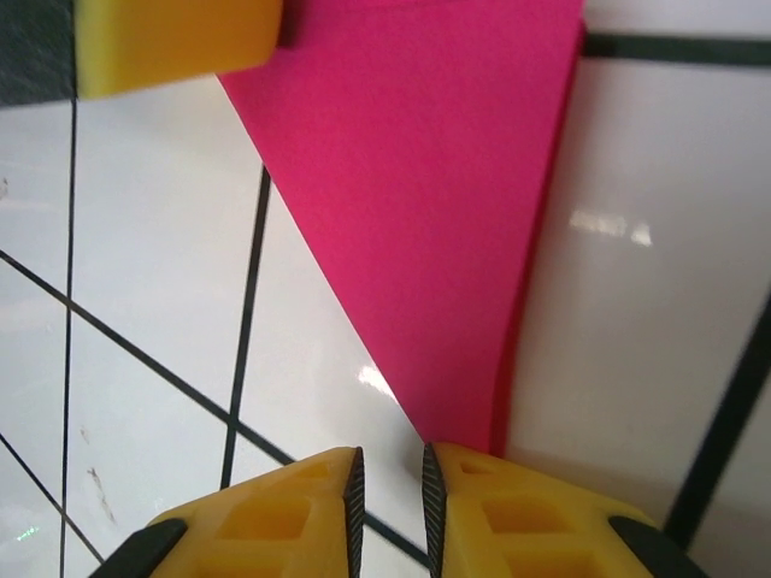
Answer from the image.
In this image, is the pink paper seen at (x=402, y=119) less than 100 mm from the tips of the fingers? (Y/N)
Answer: Y
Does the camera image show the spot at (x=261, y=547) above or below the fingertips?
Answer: below
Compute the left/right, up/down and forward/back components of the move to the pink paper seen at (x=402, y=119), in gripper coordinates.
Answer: right 1 mm, up 62 mm and forward 27 mm
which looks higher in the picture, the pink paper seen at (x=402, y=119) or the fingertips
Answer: the pink paper seen at (x=402, y=119)
